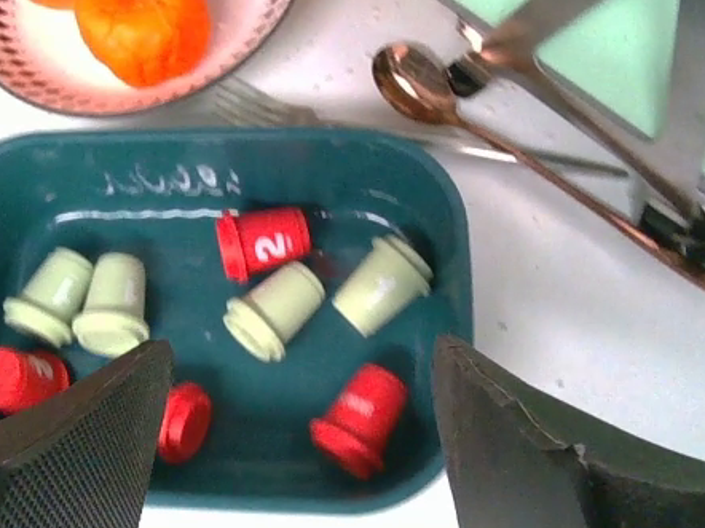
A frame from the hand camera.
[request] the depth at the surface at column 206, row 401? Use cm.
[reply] 28.7 cm.
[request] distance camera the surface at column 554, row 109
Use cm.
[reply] 33.5 cm.
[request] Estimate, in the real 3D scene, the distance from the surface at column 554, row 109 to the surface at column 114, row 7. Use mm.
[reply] 233 mm.
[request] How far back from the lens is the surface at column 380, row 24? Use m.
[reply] 0.376 m.
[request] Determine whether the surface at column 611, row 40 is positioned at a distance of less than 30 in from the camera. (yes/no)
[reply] Yes.
